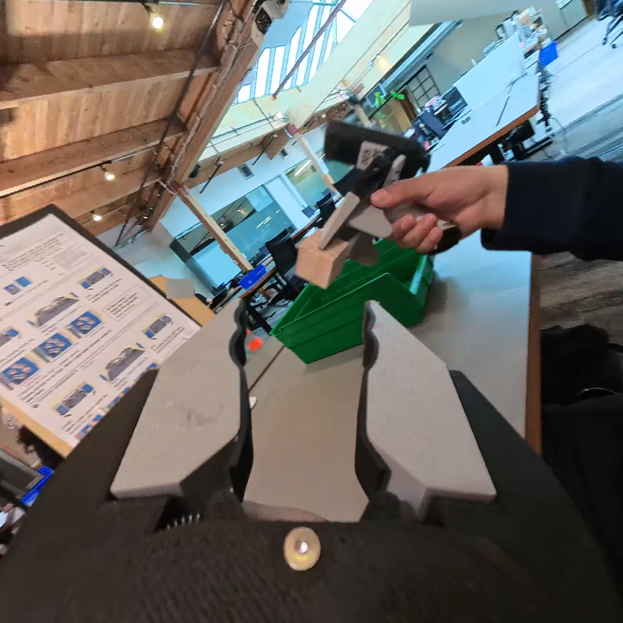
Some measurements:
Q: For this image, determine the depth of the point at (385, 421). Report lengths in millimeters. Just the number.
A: 75
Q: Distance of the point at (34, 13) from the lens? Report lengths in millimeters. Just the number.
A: 2586
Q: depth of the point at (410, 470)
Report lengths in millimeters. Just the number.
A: 64
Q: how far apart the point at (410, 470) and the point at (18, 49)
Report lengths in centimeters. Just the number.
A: 423.3
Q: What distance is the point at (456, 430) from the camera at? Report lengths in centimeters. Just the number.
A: 7.3
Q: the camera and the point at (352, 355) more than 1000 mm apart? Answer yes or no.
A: No
